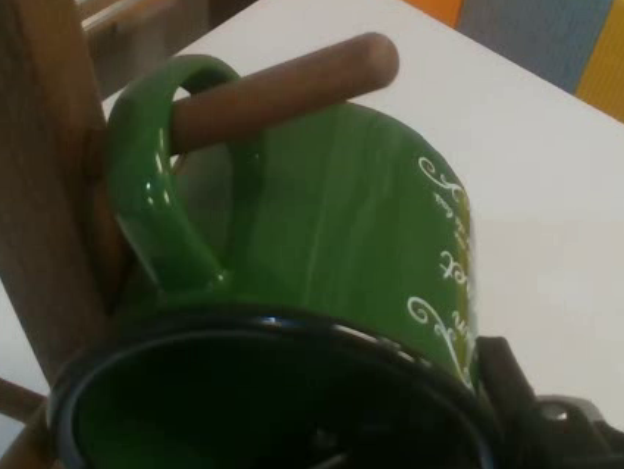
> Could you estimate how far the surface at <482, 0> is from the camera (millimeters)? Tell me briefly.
Around 1133 mm.
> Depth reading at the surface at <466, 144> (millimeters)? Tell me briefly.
638 mm or so.
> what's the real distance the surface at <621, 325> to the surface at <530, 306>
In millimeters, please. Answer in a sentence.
That's roughly 56 mm.
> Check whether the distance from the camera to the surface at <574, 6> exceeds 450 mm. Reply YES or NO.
YES
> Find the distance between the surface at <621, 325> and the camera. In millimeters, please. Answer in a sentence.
The camera is 541 mm from the surface at <621, 325>.
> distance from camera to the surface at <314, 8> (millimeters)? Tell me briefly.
Close to 724 mm.
